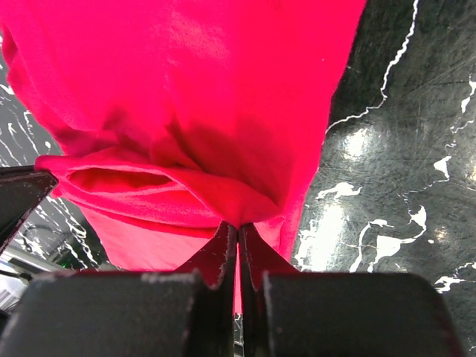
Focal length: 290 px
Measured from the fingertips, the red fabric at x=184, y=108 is 0.063 m away.
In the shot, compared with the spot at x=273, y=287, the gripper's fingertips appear higher.
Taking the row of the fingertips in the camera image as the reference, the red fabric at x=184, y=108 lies above it.
